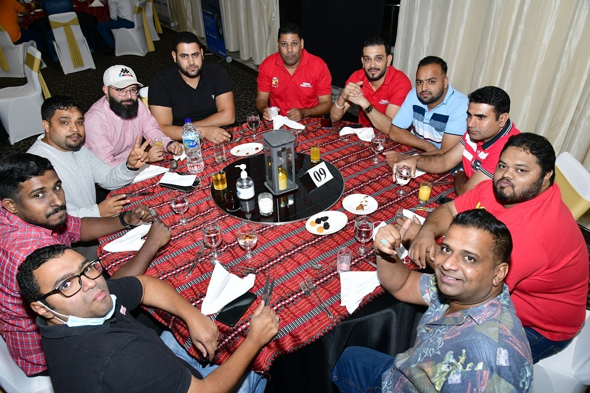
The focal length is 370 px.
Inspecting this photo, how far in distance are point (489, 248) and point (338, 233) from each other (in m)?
0.88

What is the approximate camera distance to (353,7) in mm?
5504

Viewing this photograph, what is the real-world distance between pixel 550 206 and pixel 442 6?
3.40 metres

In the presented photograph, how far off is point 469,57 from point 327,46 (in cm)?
250

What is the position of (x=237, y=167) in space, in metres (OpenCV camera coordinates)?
(-0.43, -0.22, 2.80)

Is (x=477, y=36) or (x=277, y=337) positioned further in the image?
(x=477, y=36)

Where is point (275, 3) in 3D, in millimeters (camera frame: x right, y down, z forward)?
(-336, -3383, 6539)

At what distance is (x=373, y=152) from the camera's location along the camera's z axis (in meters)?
2.95

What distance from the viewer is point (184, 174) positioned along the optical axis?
277 cm

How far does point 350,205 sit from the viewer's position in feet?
7.82

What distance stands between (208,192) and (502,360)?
6.33ft

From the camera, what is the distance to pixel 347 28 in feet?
18.8

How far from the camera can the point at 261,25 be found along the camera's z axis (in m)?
7.19

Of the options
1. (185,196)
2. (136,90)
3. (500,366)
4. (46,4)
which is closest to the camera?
(500,366)

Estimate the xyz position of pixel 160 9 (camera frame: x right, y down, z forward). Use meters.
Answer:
(-3.98, -5.54, 11.08)

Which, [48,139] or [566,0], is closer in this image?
[48,139]

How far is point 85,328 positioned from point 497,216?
203 centimetres

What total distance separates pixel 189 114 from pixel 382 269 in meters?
2.84

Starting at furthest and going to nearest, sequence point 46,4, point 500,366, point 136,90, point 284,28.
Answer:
1. point 46,4
2. point 284,28
3. point 136,90
4. point 500,366

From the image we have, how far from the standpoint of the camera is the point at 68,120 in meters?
2.61

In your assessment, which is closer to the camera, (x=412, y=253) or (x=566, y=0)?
(x=412, y=253)

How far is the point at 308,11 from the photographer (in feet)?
20.3

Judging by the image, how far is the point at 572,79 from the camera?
3.62 meters
